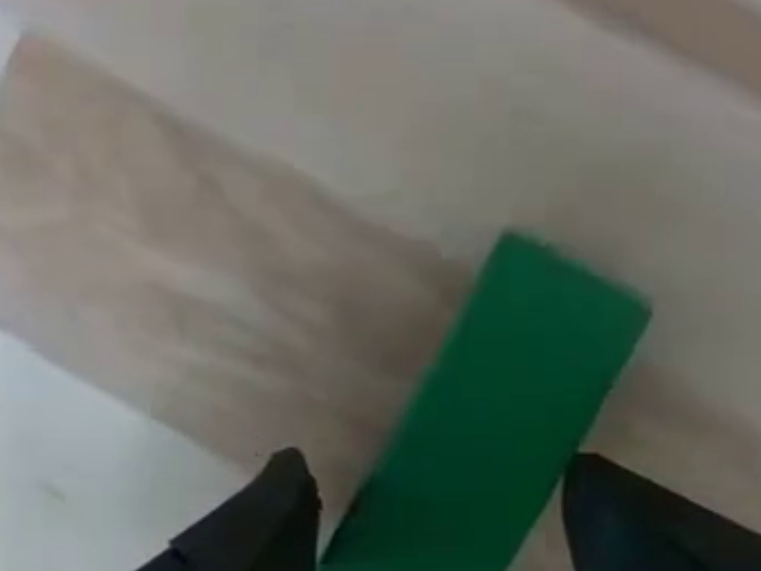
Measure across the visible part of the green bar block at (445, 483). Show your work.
True span ~ 2.3 cm
Edge pixels: (385, 450), (528, 530)
Span in pixels = sqrt((528 - 385)**2 + (530 - 450)**2) = 164 px
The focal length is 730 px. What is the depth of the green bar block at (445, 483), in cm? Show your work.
Distance from the camera = focal length * true span / span in pixels = 730 * 2.3 / 164 = 10.2 cm
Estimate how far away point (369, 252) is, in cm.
11.6
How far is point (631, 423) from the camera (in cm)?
11.5
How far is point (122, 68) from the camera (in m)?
0.118
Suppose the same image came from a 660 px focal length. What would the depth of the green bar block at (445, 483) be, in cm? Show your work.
Distance from the camera = focal length * true span / span in pixels = 660 * 2.3 / 164 = 9.3 cm
